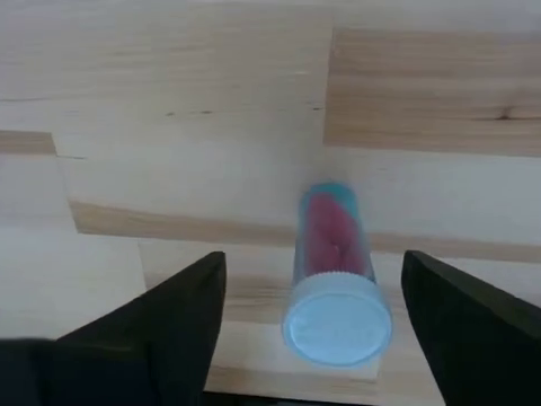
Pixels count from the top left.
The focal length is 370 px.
Laterally, the red-filled bottle located at column 334, row 281 lies away from the gripper tips by 2 mm right.
